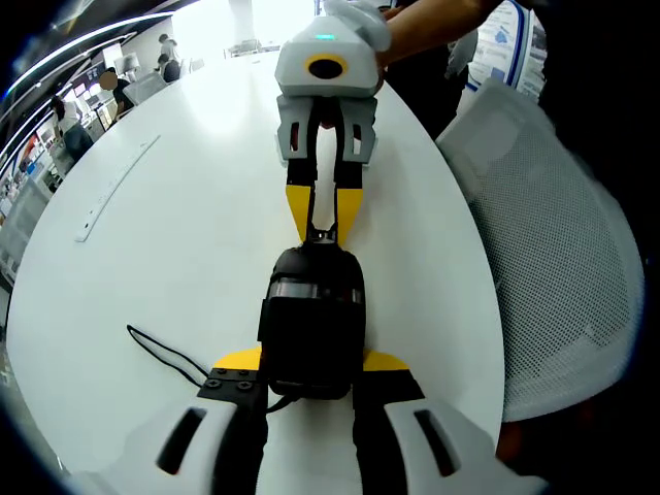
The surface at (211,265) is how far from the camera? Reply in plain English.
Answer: The surface at (211,265) lies at roughly 18.6 centimeters from the camera.
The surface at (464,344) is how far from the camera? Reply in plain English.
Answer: The surface at (464,344) lies at roughly 15.1 centimeters from the camera.
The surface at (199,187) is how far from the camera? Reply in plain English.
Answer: The surface at (199,187) lies at roughly 24.3 centimeters from the camera.
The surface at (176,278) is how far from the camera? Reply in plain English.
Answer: The surface at (176,278) lies at roughly 17.6 centimeters from the camera.
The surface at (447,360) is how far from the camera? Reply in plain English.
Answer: The surface at (447,360) lies at roughly 14.5 centimeters from the camera.
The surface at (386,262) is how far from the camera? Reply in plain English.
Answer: The surface at (386,262) lies at roughly 19.4 centimeters from the camera.
